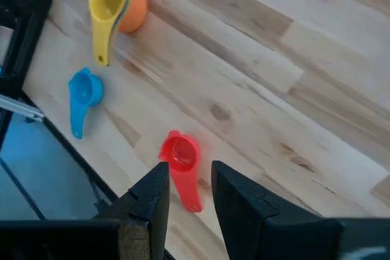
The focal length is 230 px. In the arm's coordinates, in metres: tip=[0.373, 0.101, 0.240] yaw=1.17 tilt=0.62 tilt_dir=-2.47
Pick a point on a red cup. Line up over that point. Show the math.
Red cup: at (179, 156)
Where the gripper would land: (273, 132)
Error right in the image ≈ -0.135 m
Error up in the image ≈ -0.043 m
Image right, in the arm's axes = (cos(yaw), sin(yaw)) = (cos(1.17), sin(1.17)) = (0.390, 0.921)
Image up, in the arm's axes = (-sin(yaw), cos(yaw)) = (-0.921, 0.390)
Move = error right × image right + error up × image up = -0.135 × (0.390, 0.921) + (-0.043) × (-0.921, 0.390) = (-0.013, -0.141) m
Target = tip + move = (0.373, 0.101) + (-0.013, -0.141) = (0.360, -0.040) m
Length of the move = √((-0.013)² + (-0.141)²) = 0.142 m
Lined up to begin with (within 0.02 m)? 0.142 ≥ 0.02, so no
